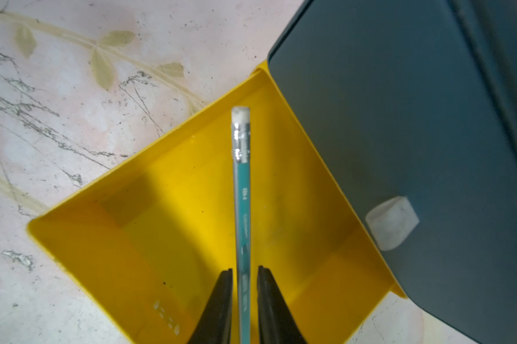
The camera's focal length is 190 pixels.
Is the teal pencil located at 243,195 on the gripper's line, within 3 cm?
no
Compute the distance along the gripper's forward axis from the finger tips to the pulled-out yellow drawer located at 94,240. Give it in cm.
2.5
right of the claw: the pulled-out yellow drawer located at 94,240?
no
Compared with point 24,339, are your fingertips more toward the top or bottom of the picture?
top
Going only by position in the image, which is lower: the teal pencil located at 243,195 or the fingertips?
the fingertips
